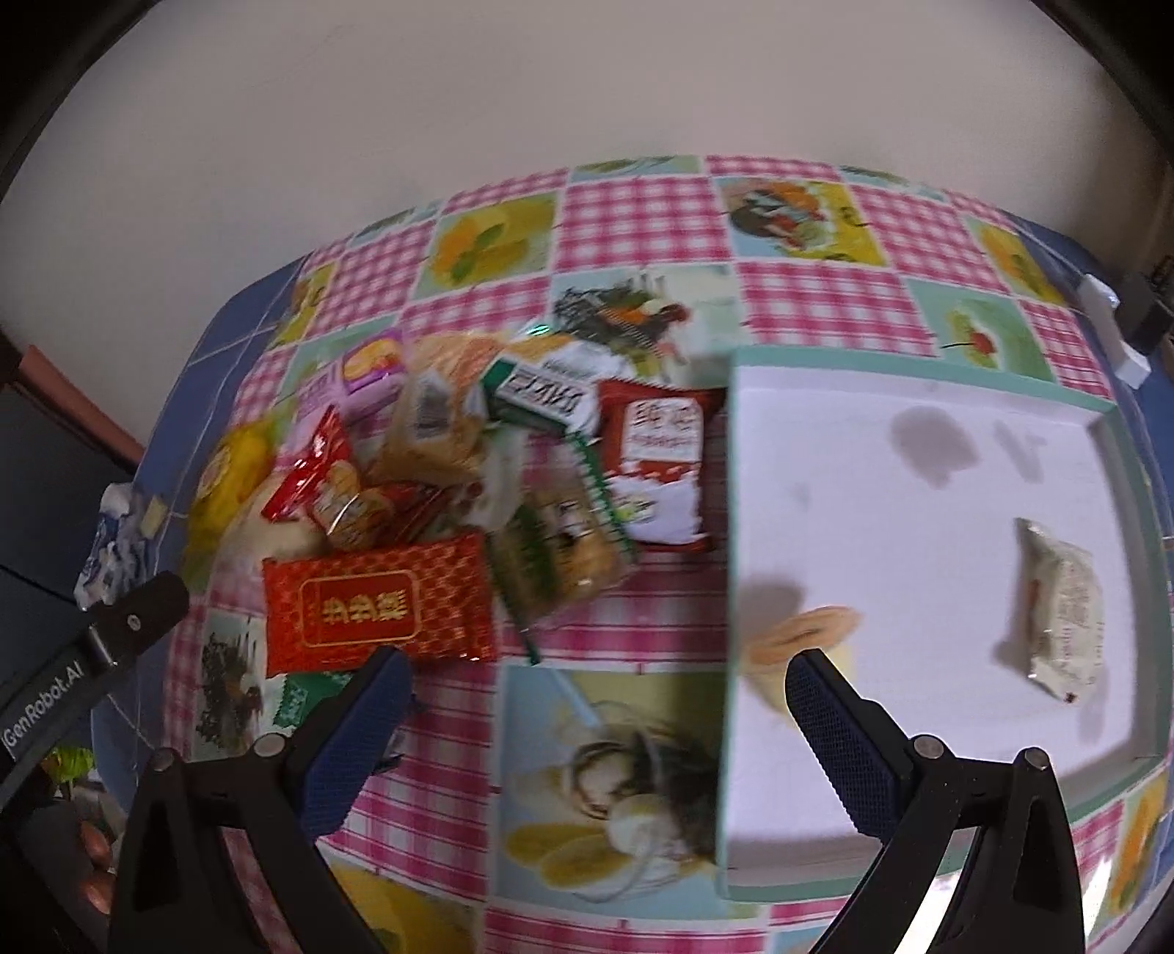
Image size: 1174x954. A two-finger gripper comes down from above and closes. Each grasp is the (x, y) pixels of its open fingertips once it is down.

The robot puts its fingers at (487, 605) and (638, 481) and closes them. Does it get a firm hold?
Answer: No

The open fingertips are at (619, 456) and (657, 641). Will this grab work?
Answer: No

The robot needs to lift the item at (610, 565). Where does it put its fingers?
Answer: [[550, 468], [626, 625]]

